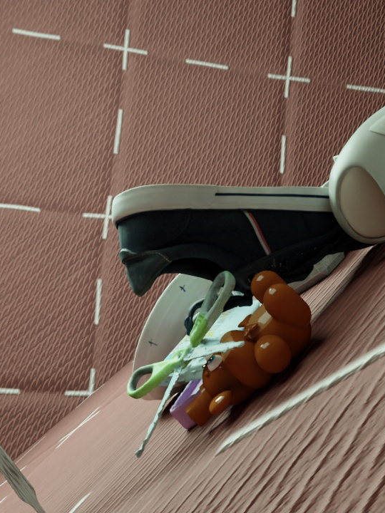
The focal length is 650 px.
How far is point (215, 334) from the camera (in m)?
0.63
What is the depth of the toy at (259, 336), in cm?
51.8
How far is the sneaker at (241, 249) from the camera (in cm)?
63.4
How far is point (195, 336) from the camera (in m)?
0.77
